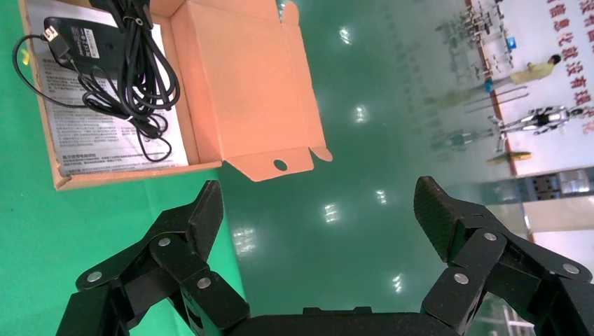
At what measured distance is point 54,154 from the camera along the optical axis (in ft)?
1.04

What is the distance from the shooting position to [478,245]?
0.311ft

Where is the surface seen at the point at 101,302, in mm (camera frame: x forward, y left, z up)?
(78, 51, -34)

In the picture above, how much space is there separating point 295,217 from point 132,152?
319mm

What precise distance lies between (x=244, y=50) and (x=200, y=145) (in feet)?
0.56

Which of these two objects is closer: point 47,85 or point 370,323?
point 370,323

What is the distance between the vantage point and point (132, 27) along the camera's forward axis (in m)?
0.31

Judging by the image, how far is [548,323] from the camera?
8.6 centimetres

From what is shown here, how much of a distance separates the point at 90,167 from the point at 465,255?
15.14 inches

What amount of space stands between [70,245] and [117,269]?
0.30 meters

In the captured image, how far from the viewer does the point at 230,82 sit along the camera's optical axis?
1.508 feet

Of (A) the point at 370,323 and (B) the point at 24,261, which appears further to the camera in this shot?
(B) the point at 24,261

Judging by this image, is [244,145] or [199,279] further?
[244,145]

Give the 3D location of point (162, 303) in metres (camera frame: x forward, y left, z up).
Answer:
(0.375, 0.168, -0.163)

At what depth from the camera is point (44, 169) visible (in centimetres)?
31.7

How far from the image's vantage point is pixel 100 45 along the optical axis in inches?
14.27

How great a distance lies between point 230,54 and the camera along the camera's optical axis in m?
0.47
